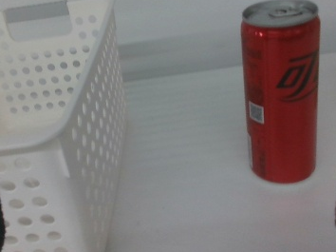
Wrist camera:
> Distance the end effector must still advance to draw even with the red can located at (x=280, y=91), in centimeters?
about 19.8 centimeters
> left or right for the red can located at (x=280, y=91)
right
